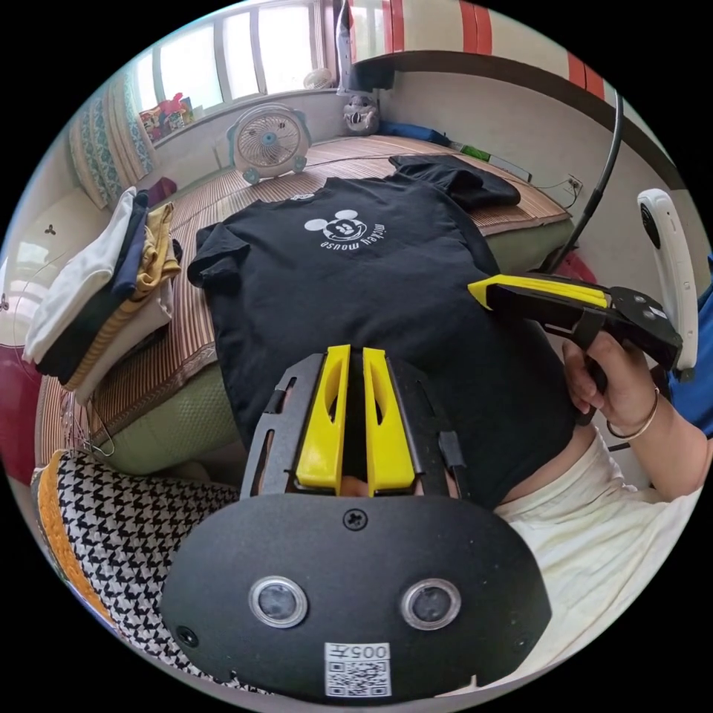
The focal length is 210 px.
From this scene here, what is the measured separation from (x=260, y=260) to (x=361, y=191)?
1.167ft

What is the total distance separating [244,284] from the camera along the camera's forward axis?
1.074 feet

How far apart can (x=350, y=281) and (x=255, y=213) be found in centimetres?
39.1

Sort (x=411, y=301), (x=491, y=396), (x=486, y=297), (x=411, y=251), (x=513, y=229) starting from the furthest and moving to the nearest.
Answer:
(x=513, y=229), (x=411, y=251), (x=411, y=301), (x=486, y=297), (x=491, y=396)

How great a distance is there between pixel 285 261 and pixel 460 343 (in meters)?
0.338

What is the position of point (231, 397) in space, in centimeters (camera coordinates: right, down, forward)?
(-17.4, 4.8, 24.6)

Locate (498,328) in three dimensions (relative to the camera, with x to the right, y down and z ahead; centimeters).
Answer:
(14.5, -3.5, 19.0)

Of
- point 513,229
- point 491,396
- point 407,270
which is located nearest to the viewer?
point 491,396

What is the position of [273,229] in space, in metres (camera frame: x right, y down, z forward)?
(-0.200, -0.304, 0.399)

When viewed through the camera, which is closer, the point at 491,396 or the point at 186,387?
the point at 491,396

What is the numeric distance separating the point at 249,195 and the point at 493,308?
812mm

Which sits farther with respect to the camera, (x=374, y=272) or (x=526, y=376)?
(x=374, y=272)

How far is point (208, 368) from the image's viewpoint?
273 mm

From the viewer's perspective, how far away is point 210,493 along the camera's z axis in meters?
0.397

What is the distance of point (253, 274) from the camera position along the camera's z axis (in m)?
0.337

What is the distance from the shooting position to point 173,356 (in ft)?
0.920

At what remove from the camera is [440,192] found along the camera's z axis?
1.294 ft

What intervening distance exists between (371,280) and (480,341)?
184 mm

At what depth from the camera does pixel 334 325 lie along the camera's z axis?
0.775ft

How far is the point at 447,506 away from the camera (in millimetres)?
49

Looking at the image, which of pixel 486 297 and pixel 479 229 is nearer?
pixel 486 297

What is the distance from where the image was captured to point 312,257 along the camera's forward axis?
0.358m

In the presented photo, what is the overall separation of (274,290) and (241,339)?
0.327 feet
